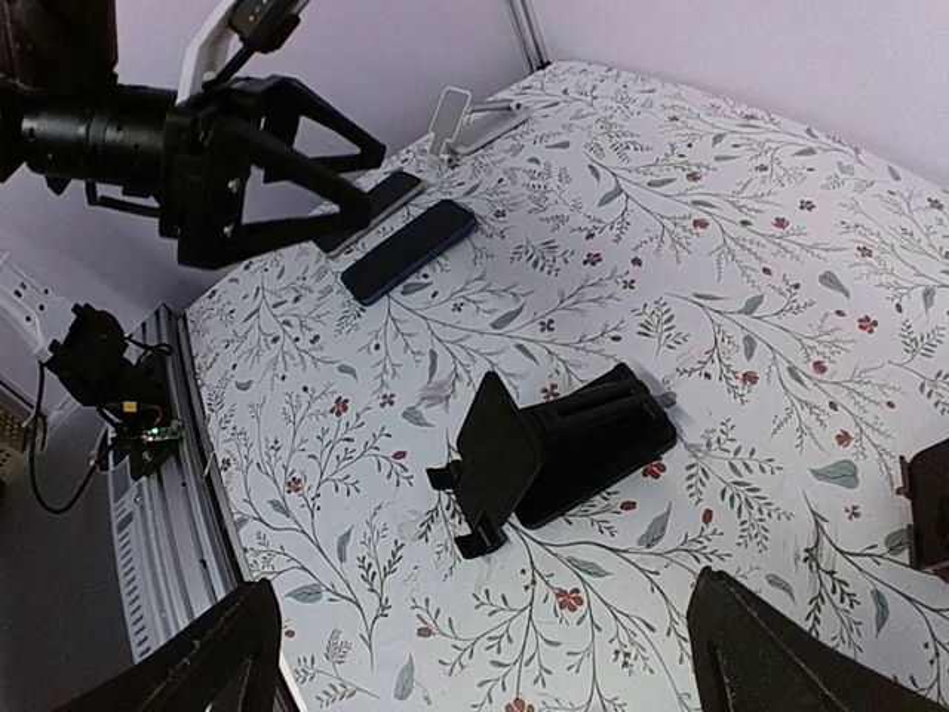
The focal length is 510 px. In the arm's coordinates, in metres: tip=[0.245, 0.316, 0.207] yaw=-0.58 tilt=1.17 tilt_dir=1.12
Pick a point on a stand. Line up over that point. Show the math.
Stand: pixel (539, 460)
Where the gripper would land: (595, 668)
Error right in the image: about -0.008 m
Error up in the image: about 0.099 m
Image right, in the arm's axes = (cos(yaw), sin(yaw)) = (cos(-0.58), sin(-0.58)) = (0.836, -0.548)
Image up, in the arm's axes = (-sin(yaw), cos(yaw)) = (0.548, 0.836)
Move = error right * image right + error up * image up = -0.008 * (0.836, -0.548) + 0.099 * (0.548, 0.836) = (0.048, 0.087) m
Goal = tip + move = (0.245, 0.316) + (0.048, 0.087) = (0.293, 0.403) m
Distance to move = sqrt(0.048^2 + 0.087^2) = 0.099 m
Lined up before the move (within 0.02 m)? 0.099 >= 0.02, so no
